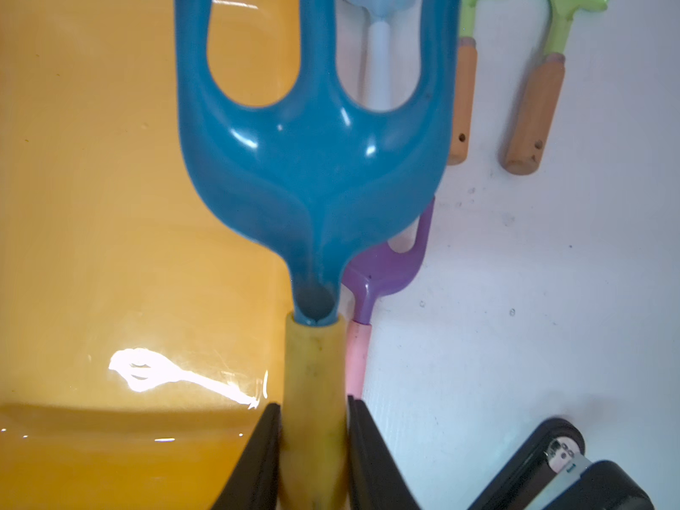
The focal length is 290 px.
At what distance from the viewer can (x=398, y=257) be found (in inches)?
8.48

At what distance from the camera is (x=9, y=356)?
19.3 cm

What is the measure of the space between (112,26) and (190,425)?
0.287 meters

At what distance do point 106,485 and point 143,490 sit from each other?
25mm

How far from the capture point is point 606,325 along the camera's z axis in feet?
0.876

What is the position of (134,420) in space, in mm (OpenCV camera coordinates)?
(-155, 116, 204)

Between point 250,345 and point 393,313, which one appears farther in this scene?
point 393,313

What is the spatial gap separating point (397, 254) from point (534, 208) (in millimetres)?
137

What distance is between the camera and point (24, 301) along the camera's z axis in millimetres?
194

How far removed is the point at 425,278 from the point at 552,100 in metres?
0.162

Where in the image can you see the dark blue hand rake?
[312, 167]

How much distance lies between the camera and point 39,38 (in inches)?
7.68

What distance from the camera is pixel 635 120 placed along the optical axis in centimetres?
27.3

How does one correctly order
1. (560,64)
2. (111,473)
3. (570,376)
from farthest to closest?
(570,376) → (560,64) → (111,473)

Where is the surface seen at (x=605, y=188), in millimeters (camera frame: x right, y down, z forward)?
(232, -55, 268)

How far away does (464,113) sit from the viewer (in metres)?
0.224

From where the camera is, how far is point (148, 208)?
0.207 metres

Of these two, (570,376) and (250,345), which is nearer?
(250,345)
